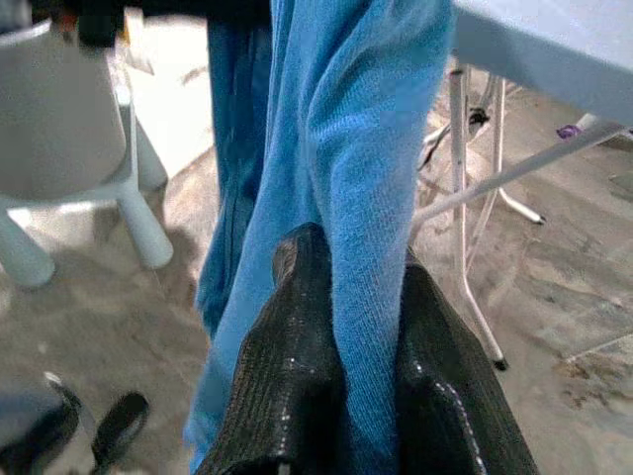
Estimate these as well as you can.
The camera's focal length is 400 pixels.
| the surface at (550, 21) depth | 30.4 centimeters |
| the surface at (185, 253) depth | 93.2 centimeters |
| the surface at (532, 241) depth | 109.5 centimeters |
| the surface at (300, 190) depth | 10.0 centimeters |
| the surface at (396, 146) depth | 6.2 centimeters |
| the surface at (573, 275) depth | 104.9 centimeters |
